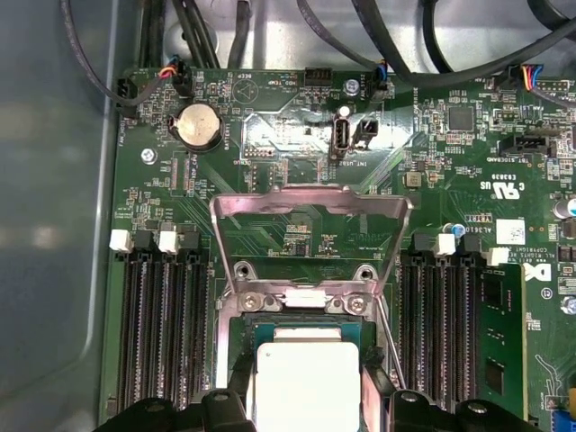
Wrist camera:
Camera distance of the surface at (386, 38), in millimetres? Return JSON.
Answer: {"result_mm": 131}
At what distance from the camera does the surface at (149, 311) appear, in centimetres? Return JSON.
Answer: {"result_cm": 16.1}
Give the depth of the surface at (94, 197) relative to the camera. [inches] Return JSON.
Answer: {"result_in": 6.2}
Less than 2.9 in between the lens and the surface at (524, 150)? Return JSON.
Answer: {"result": false}
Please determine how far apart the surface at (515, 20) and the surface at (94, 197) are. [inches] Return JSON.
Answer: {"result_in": 9.0}
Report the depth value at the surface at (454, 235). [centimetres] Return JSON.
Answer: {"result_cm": 14.6}
